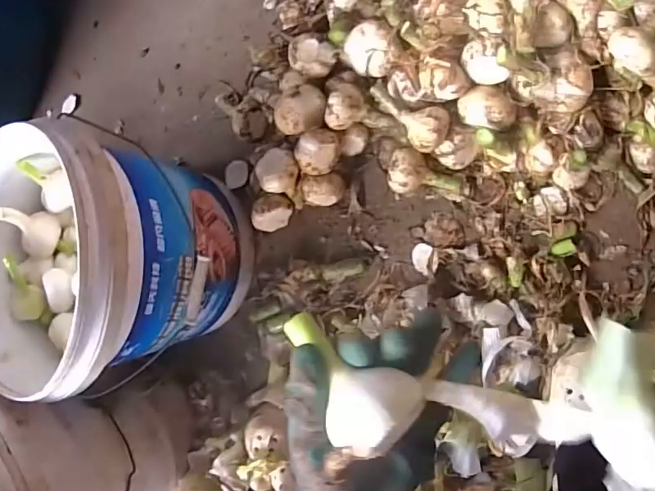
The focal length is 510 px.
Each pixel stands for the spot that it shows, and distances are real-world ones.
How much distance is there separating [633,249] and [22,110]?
109.5 cm

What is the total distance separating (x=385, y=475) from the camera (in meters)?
0.284

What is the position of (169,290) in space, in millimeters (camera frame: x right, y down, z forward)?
(-163, 44, 502)

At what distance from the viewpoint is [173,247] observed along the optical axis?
50.0 cm

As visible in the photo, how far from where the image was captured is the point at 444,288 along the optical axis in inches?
22.32

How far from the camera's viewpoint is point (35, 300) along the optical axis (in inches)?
21.49

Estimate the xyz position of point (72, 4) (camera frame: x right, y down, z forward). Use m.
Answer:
(-0.514, -0.505, 0.847)

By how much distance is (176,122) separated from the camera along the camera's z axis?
2.371 feet

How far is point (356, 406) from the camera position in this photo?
265 mm

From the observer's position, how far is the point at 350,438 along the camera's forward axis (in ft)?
0.851

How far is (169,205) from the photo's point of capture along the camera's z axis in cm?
50.2

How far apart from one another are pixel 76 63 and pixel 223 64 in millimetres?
359

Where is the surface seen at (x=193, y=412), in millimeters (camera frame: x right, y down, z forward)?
(-195, 235, 680)

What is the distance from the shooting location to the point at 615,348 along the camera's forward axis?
0.677ft

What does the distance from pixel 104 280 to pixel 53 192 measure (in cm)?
22.7
